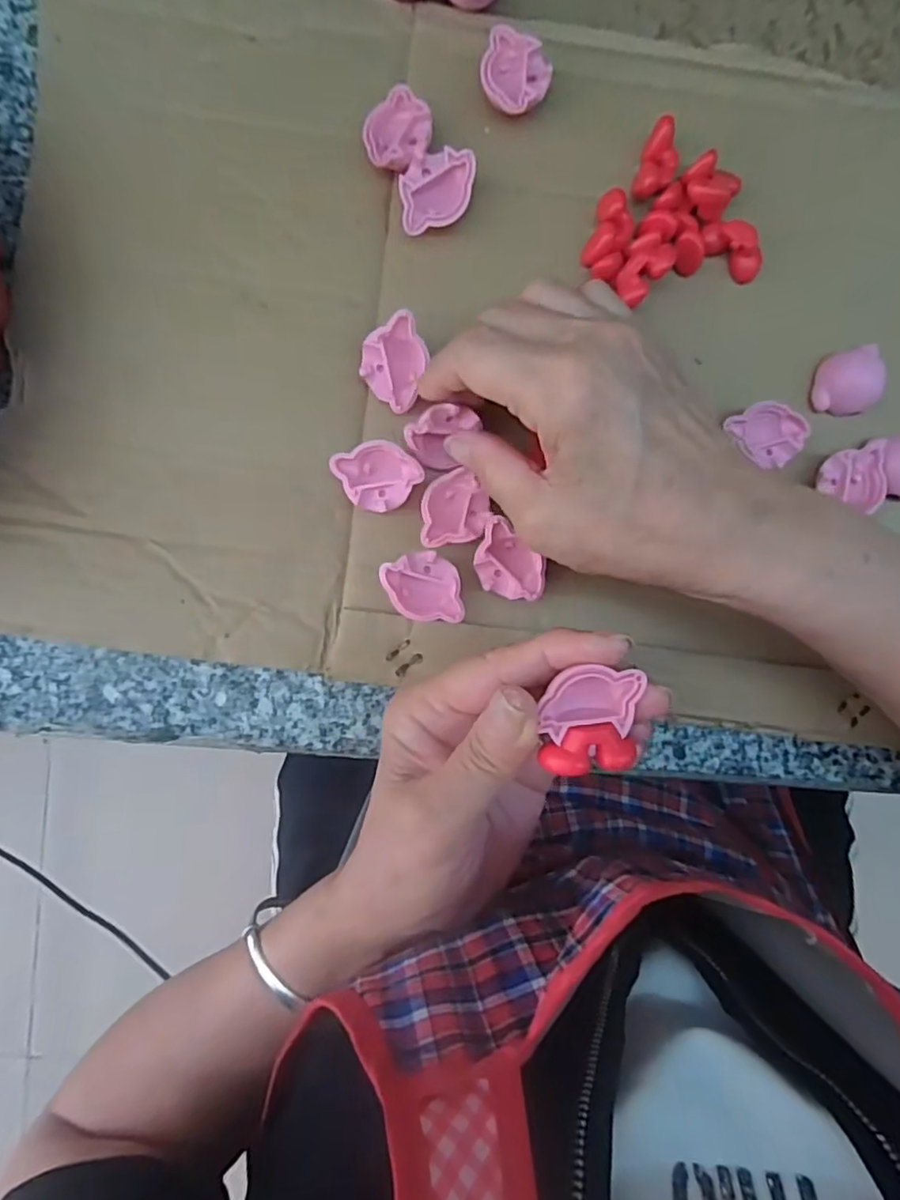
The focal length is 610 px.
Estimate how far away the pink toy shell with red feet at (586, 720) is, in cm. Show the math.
Opposite edges: (583, 664), (583, 775)
True span ≈ 3.6 cm
Span in the image = 775 - 664 = 111 px
Distance from the camera = focal length * true span / span in the image = 610 * 3.6 / 111 = 19.8 cm
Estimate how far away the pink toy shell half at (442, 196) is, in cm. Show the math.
Opposite edges: (443, 147), (443, 228)
True span ≈ 3.4 cm
Span in the image = 228 - 147 = 81 px
Distance from the camera = focal length * true span / span in the image = 610 * 3.4 / 81 = 25.6 cm
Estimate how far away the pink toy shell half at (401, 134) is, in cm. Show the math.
Opposite edges: (425, 103), (370, 162)
True span ≈ 3.4 cm
Span in the image = sqrt((425 - 370)^2 + (162 - 103)^2) = 81 px
Distance from the camera = focal length * true span / span in the image = 610 * 3.4 / 81 = 25.6 cm
